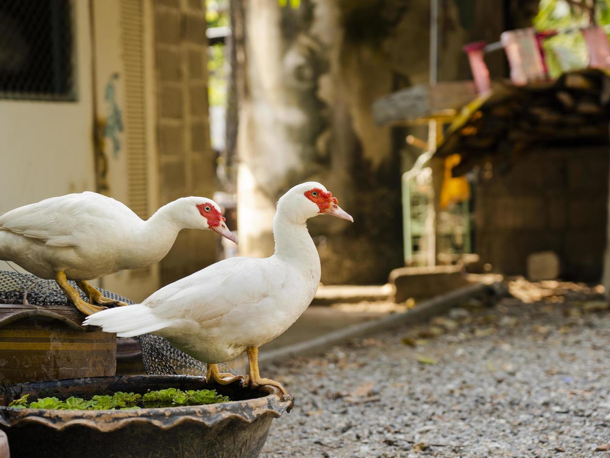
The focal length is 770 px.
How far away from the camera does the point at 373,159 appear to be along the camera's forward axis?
11.4 meters

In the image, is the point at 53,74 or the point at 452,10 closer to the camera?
the point at 53,74

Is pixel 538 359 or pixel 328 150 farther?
pixel 328 150

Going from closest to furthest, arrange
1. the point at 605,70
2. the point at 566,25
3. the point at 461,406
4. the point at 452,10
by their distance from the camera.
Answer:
the point at 461,406, the point at 605,70, the point at 452,10, the point at 566,25

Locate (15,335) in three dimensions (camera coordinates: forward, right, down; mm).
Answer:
(3008, -1137, 416)

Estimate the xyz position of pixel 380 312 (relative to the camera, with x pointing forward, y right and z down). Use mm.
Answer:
(9700, 954, 1051)

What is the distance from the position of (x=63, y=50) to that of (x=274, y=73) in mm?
5092

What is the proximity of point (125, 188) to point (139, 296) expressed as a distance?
1015 millimetres

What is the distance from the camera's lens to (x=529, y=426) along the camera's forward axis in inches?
171

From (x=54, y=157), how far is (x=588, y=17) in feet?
24.6

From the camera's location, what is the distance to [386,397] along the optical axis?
521cm

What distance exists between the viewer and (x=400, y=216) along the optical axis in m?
11.6

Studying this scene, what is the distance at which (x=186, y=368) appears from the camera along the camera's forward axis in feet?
13.3

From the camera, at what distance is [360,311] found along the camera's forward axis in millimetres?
9668

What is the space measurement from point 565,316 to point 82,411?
631 centimetres

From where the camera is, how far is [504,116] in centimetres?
869

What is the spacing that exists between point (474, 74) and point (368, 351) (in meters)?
3.68

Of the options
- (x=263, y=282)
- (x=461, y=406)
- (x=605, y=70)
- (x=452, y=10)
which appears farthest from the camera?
(x=452, y=10)

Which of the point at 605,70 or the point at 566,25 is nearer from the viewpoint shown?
the point at 605,70

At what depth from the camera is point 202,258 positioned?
7.76m

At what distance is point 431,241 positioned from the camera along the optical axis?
11205mm

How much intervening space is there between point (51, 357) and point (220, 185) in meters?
14.0

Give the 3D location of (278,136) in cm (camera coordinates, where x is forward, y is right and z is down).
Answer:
(1135, -39, -137)
